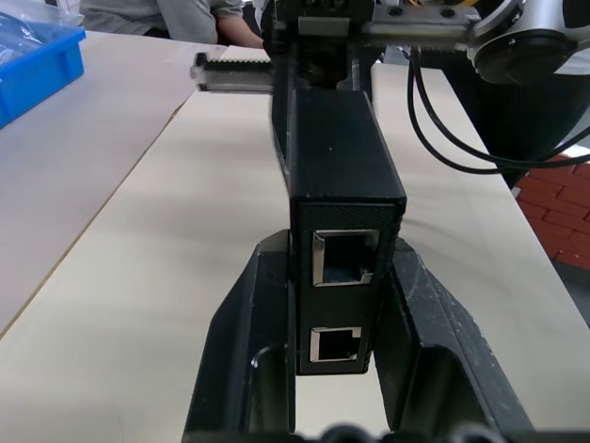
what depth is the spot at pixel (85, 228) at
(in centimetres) About 29.9 cm
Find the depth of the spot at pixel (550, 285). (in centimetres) About 28.4 cm
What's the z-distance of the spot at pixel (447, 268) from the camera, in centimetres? About 29.3 cm
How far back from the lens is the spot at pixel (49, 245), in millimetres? About 279 mm
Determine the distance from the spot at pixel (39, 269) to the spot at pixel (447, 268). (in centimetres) About 30.3 cm
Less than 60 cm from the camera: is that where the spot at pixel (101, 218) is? Yep
